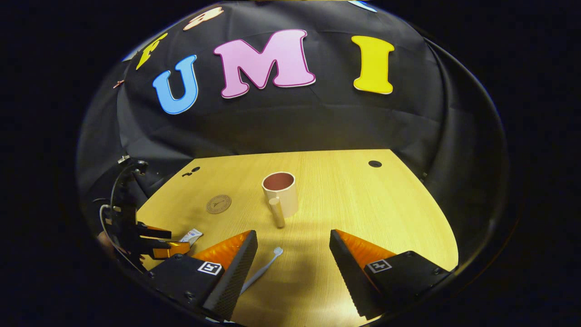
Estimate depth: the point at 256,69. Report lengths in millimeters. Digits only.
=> 401
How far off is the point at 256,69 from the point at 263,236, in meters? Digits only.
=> 0.59
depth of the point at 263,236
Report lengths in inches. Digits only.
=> 12
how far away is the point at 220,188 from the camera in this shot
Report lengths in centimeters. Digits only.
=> 49
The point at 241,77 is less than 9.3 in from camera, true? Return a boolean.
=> false
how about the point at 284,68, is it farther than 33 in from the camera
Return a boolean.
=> false
